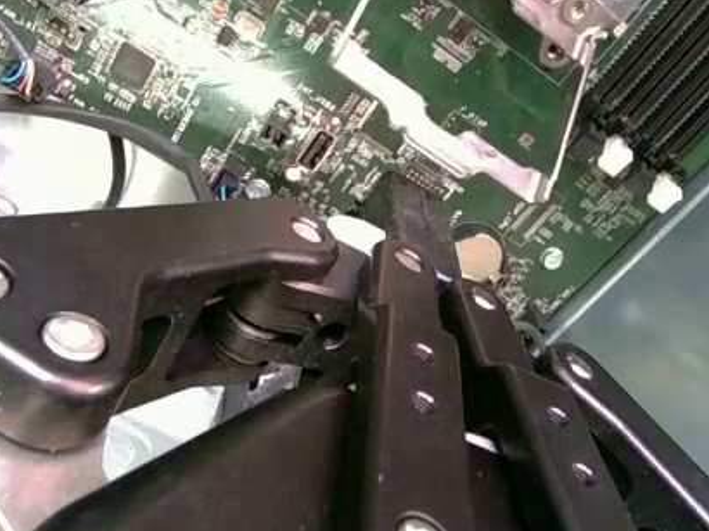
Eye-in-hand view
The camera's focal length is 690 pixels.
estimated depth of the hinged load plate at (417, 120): 152 mm.
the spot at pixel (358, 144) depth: 215 mm.
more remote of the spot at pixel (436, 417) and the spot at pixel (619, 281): The spot at pixel (619, 281).
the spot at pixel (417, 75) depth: 203 mm.
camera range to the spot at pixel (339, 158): 217 mm.
